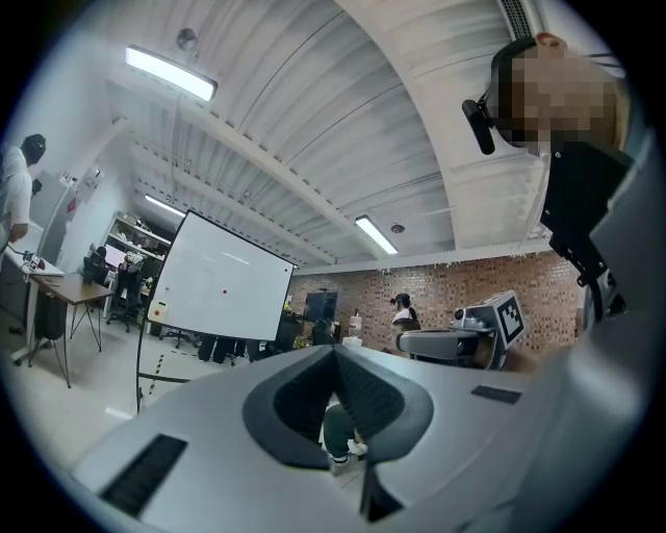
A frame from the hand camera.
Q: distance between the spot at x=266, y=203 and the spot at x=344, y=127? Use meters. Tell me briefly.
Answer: Going straight from the spot at x=266, y=203 to the spot at x=344, y=127 covers 2.122 m.
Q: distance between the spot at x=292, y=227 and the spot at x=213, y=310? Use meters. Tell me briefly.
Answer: Going straight from the spot at x=292, y=227 to the spot at x=213, y=310 covers 2.836 m.
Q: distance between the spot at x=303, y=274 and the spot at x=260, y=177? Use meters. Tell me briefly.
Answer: Going straight from the spot at x=303, y=274 to the spot at x=260, y=177 covers 3.815 m.
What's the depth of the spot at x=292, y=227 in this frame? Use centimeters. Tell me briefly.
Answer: The estimated depth of the spot at x=292, y=227 from the camera is 367.0 cm.
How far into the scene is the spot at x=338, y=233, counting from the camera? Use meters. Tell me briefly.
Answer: The spot at x=338, y=233 lies at roughly 3.581 m from the camera.
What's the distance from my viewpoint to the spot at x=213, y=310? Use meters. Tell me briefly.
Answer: The camera is separated from the spot at x=213, y=310 by 1.118 m.
